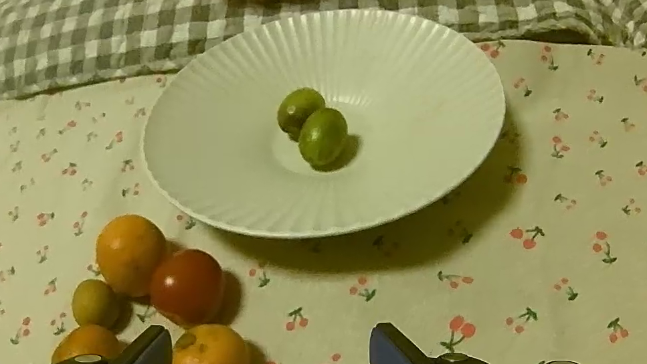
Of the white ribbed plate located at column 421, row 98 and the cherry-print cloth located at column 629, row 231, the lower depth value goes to the cherry-print cloth.
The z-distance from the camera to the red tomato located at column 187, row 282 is 0.229 m.
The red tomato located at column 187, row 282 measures 0.035 m across.
